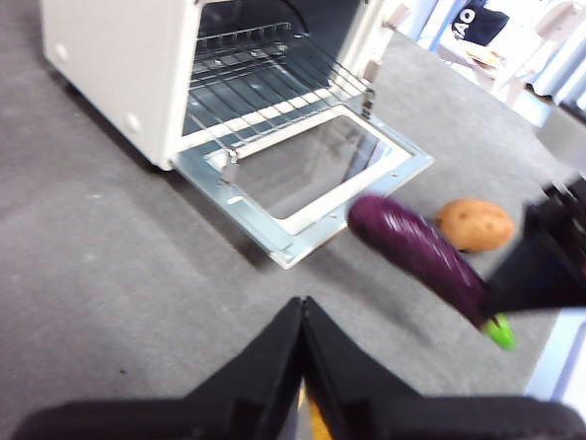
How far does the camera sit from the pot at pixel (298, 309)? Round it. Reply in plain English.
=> I'd need a view that shows the pot, and this one doesn't.
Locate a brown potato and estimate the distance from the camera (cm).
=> (476, 225), 50 cm
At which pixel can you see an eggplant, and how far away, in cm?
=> (422, 251), 35 cm
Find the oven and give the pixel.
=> (106, 53)
